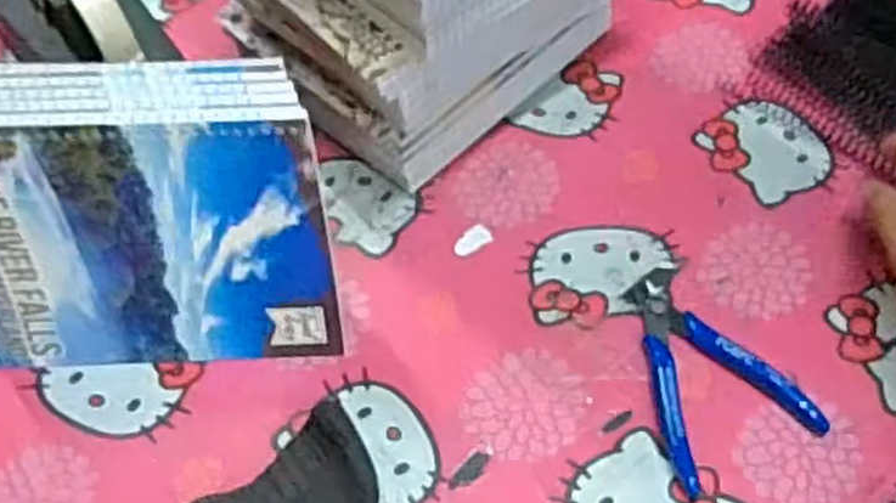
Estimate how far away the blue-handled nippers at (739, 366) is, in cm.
50.1
